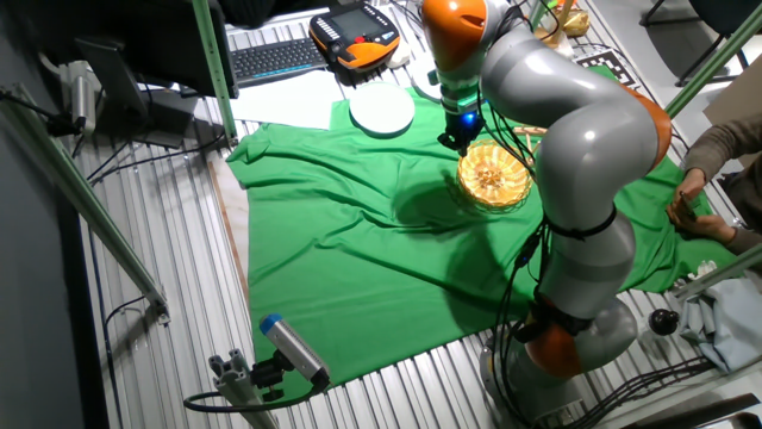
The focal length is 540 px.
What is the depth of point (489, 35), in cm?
102.5
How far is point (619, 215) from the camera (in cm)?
84.2
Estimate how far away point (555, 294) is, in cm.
93.7
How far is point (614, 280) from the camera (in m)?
0.887
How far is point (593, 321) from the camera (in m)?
0.922
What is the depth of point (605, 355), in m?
0.958
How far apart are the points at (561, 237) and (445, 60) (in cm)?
42.0
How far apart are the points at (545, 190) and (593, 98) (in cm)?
16.8
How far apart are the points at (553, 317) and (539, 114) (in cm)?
34.9
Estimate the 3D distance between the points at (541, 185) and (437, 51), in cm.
38.4
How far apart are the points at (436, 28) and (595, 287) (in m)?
0.546
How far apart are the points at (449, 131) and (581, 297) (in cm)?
51.6
